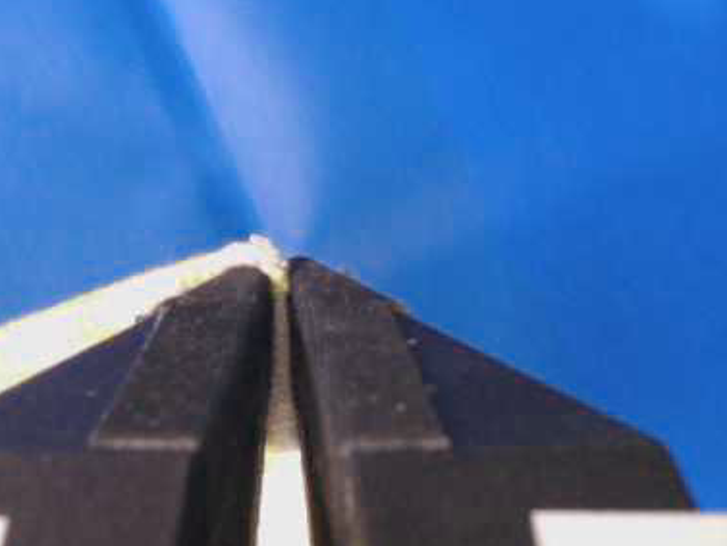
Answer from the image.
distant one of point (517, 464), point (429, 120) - Point (429, 120)
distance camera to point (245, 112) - 0.26 m
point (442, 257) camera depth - 0.26 m
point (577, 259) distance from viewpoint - 0.26 m
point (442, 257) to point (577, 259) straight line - 0.03 m
